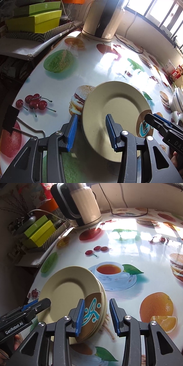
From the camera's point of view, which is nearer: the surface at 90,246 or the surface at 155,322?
The surface at 155,322.
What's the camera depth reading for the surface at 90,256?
0.217 metres.
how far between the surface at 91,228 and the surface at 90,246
0.118 metres.
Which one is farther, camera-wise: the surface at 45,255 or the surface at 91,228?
The surface at 45,255.
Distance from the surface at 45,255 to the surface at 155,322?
0.429 metres.
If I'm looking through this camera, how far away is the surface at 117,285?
0.151 metres.
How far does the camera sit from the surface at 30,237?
0.319 metres.
